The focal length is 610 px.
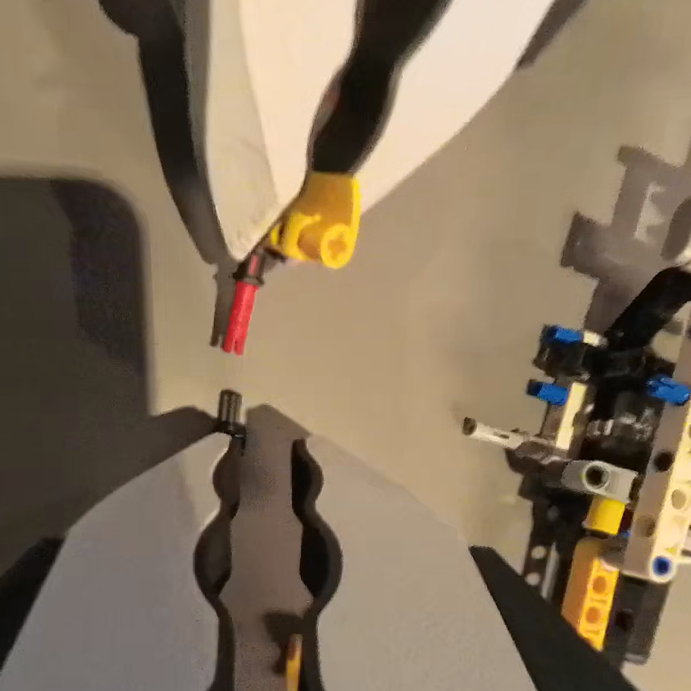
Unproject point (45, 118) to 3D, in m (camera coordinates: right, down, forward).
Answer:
(-0.072, -0.051, 0.151)

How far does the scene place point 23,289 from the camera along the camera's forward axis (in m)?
0.143

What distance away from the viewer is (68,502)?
0.137 m

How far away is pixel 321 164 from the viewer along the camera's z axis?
0.133 meters

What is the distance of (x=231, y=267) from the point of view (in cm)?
16.1

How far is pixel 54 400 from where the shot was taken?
0.140m

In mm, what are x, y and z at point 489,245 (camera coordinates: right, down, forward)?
(37, -24, 187)

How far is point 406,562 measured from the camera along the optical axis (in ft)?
0.293

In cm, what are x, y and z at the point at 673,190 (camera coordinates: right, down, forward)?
(9.3, -4.0, 21.0)

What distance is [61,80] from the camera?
15.4cm

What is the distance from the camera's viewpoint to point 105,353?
5.77 inches

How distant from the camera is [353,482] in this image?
10.9cm
